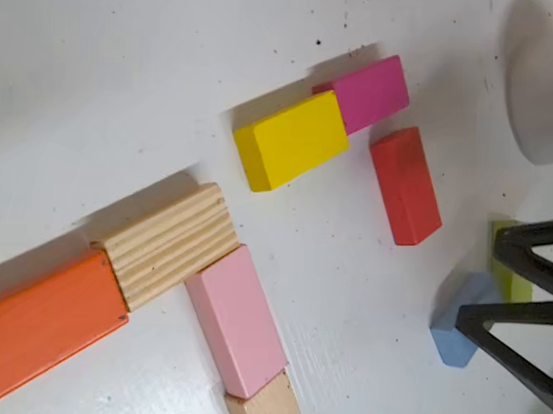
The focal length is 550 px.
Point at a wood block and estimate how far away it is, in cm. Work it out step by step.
Position in the image: (22, 334)
Edges: (21, 289), (57, 365)
Size in the image = √((57 − 21)² + (365 − 289)²) = 84 px
Real size ≈ 2.9 cm
Distance from the camera = focal length × real size / size in the image = 550 × 2.9 / 84 = 19.0 cm
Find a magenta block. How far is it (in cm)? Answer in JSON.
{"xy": [373, 94], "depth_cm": 30.1}
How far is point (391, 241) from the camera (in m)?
0.330
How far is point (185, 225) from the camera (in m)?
0.230
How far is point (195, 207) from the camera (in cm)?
23.3
